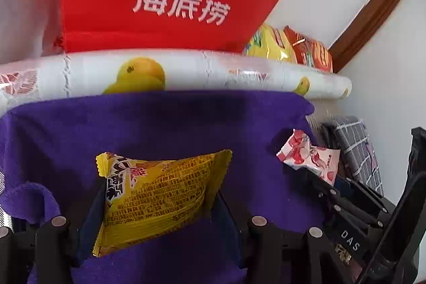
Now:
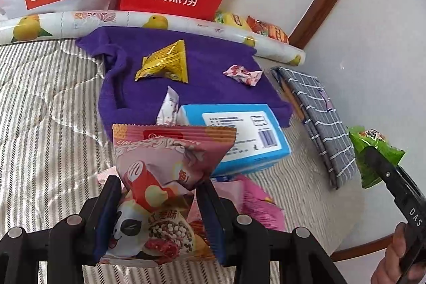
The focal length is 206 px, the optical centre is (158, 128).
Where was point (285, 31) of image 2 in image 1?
[327, 46]
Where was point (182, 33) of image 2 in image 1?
[196, 92]
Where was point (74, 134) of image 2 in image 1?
out of view
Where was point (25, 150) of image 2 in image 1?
out of view
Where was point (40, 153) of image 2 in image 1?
out of view
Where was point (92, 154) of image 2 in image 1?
out of view
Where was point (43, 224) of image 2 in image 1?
out of view
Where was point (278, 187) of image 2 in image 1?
out of view
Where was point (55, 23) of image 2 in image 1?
out of view
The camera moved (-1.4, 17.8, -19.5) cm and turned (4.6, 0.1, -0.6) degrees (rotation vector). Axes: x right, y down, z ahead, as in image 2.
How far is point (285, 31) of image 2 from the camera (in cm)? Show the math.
Same point in image 1: (327, 46)
Lens distortion: too large to triangulate
Estimated depth ≈ 63.0 cm
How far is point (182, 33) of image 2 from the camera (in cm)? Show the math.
Same point in image 1: (196, 92)
Lens distortion: too large to triangulate
Estimated depth ≈ 38.7 cm
